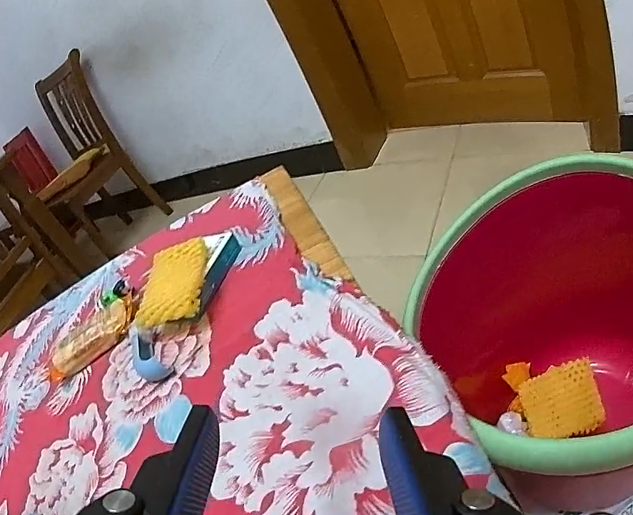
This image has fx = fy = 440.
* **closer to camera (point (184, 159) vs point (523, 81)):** point (523, 81)
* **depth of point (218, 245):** 1.2 ft
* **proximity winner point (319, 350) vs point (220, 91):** point (319, 350)
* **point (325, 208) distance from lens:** 4.9 ft
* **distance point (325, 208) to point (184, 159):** 2.6 ft
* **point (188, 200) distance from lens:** 6.7 ft
